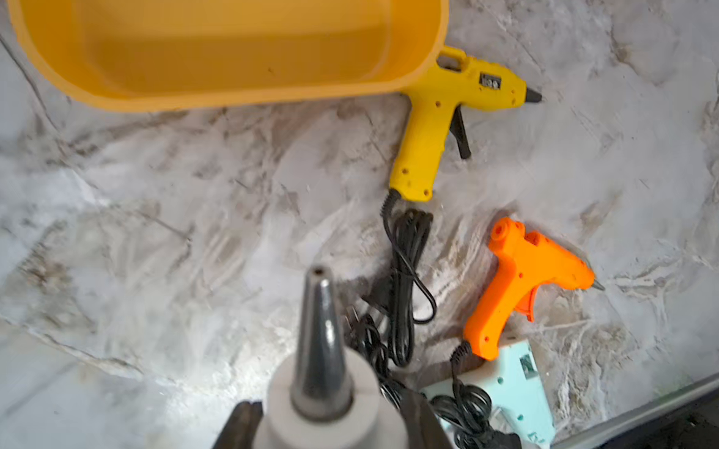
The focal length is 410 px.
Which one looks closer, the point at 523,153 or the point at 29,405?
the point at 29,405

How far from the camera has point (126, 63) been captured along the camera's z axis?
0.253 meters

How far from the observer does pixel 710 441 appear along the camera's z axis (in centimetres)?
44.3

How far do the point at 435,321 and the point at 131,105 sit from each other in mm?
275

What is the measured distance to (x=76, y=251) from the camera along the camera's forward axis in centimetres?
26.1

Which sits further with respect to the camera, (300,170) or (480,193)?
(480,193)

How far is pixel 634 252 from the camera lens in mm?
426

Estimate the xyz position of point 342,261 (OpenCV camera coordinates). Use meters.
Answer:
(-0.015, 0.026, 0.326)

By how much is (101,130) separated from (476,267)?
307 mm

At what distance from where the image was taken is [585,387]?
42.3 centimetres

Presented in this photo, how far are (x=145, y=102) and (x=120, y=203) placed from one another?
8.8cm

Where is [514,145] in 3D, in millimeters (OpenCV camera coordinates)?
(134, -67, 367)

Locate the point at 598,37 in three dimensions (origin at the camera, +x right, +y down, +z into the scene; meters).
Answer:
(0.220, -0.163, 0.383)

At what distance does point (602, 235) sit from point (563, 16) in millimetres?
194

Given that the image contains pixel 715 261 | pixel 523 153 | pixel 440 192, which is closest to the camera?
pixel 440 192

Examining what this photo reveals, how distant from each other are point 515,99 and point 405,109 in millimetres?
88

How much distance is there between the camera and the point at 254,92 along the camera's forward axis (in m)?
0.227

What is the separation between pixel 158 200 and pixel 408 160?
181 mm

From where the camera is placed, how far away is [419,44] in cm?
27.5

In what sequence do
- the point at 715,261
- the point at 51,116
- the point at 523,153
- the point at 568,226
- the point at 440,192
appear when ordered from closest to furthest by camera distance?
the point at 51,116
the point at 440,192
the point at 523,153
the point at 568,226
the point at 715,261

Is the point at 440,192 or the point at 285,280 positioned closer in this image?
the point at 285,280

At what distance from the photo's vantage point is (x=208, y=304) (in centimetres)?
29.5

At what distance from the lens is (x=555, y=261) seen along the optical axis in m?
0.366
